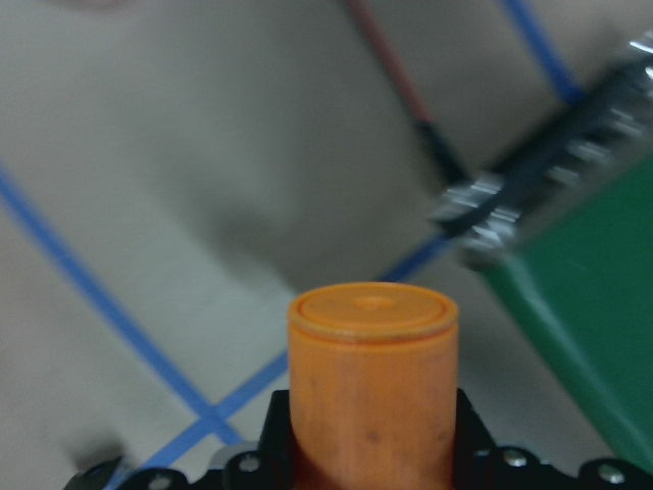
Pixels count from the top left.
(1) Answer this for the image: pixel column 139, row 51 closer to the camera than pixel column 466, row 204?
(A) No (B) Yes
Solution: A
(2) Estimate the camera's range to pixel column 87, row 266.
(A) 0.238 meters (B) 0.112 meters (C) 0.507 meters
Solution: A
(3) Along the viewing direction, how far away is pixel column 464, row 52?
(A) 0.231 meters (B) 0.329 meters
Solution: A
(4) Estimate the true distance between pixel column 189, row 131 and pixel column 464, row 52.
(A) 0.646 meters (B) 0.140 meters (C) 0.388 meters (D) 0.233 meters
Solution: B
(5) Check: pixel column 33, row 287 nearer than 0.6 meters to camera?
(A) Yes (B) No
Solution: A
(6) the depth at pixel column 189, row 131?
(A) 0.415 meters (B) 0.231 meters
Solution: B
